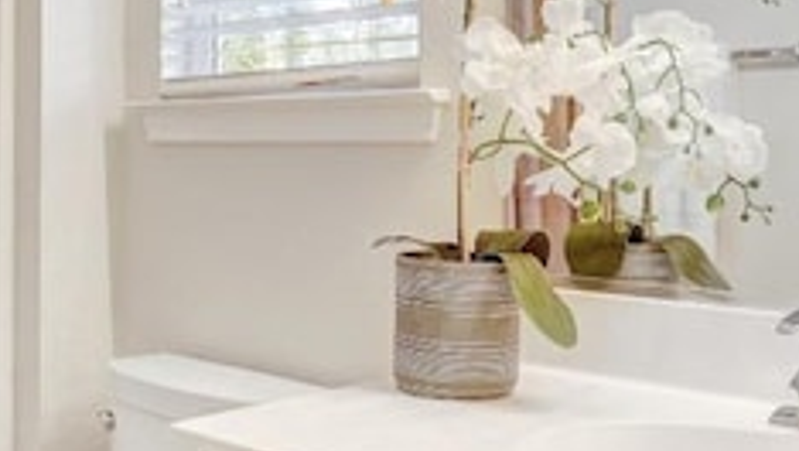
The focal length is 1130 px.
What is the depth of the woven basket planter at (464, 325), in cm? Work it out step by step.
Opposite edges: (456, 258), (456, 400)
Physical size ≈ 15.1 cm
Size in pixels = 400 - 258 = 142 px
Depth = focal length × physical size / size in pixels = 1130 × 15.1 / 142 = 120.2 cm
